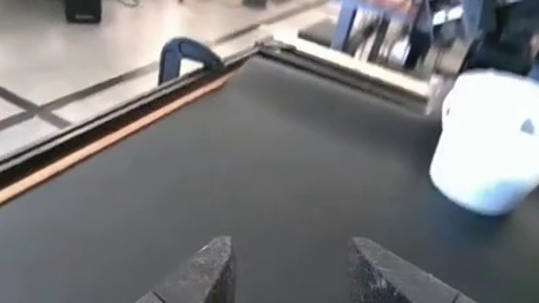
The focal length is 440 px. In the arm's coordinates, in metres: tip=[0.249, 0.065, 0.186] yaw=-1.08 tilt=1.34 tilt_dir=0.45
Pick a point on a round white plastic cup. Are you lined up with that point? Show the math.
Round white plastic cup: pixel (491, 144)
Going straight down, the gripper lands: below the picture
Error right in the picture ≈ 0.255 m
Error up in the picture ≈ 0.324 m
Picture right, in the arm's axes = (cos(yaw), sin(yaw)) = (cos(-1.08), sin(-1.08)) = (0.471, -0.882)
Picture up, in the arm's axes = (-sin(yaw), cos(yaw)) = (0.882, 0.471)
Move = error right × picture right + error up × picture up = 0.255 × (0.471, -0.882) + 0.324 × (0.882, 0.471) = (0.406, -0.072) m
Goal = tip + move = (0.249, 0.065) + (0.406, -0.072) = (0.655, -0.007) m
Distance to move = √(0.406² + (-0.072)²) = 0.412 m
Lined up (within 0.02 m)? 0.412 ≥ 0.02, so no
